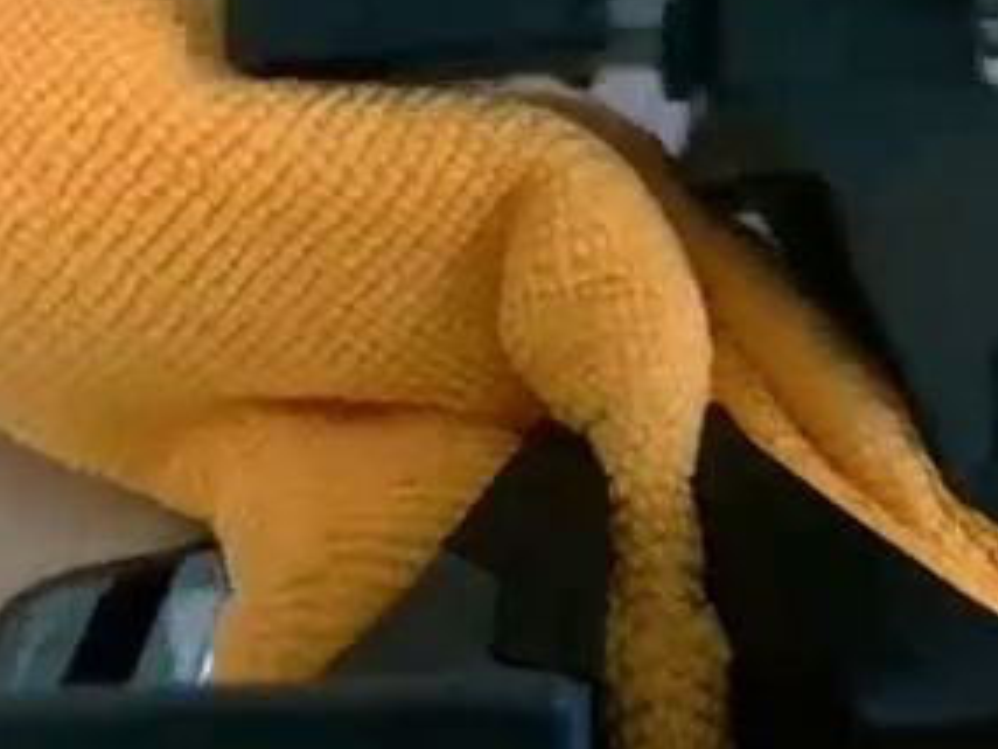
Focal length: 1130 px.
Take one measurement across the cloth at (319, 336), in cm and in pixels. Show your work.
Real size ≈ 5.8 cm
Edge pixels: (168, 508), (541, 86)
Apparent size = √((541 − 168)² + (508 − 86)²) = 563 px
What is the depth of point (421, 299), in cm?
10.5
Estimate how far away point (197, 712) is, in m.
0.034
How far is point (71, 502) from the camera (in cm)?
13.0
